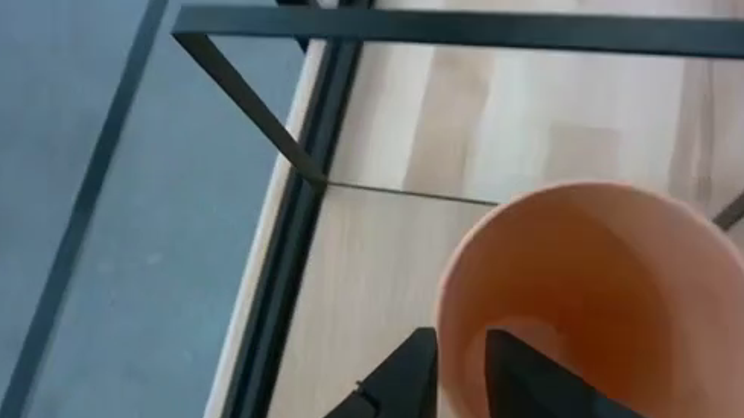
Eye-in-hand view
Using the gripper's own axes, the move from the fingertips to the terracotta tumbler is 1.5 in to the right, 0.3 in up and 1.1 in forward.
